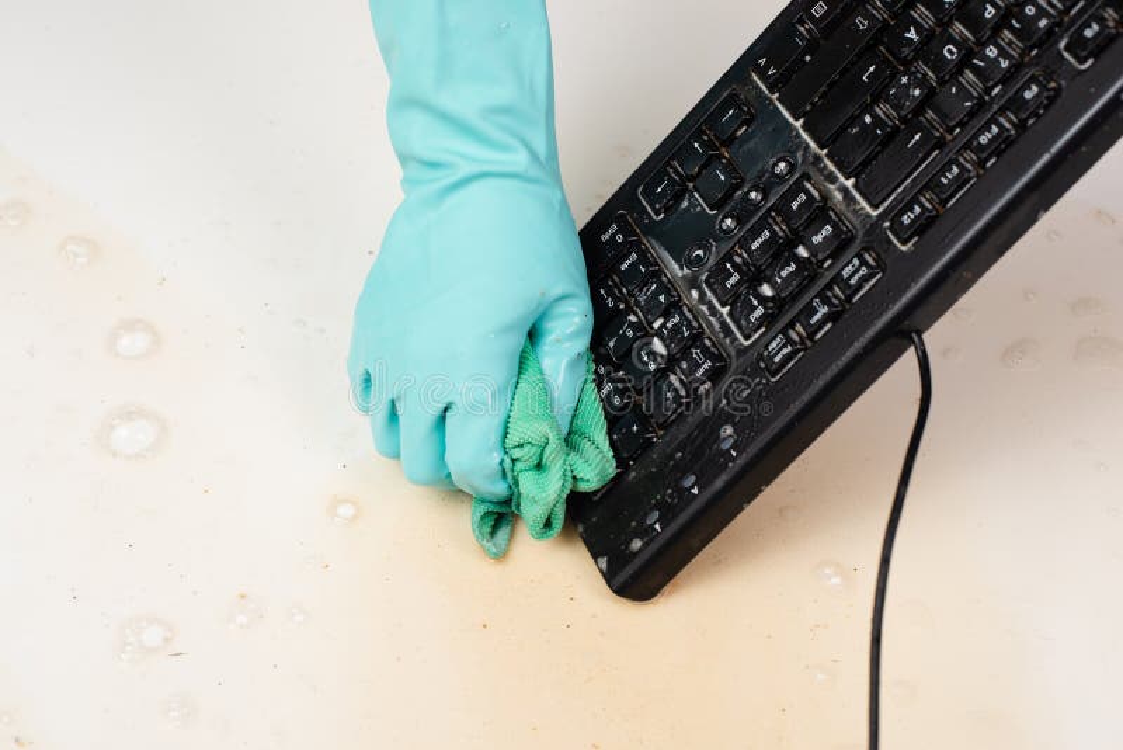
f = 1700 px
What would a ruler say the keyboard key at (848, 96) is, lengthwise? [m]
0.037
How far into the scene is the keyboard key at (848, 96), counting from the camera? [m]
0.576
